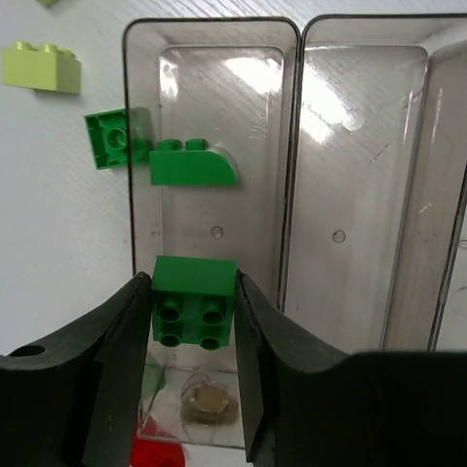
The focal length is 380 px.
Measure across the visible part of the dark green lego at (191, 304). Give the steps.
Physical span ≈ 3.3 cm
Endpoints: (189, 342), (195, 258)
Span in pixels = √((195 − 189)² + (342 − 258)²) = 84 px
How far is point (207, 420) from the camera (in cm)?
23.9
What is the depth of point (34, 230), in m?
0.269
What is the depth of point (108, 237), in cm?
26.4
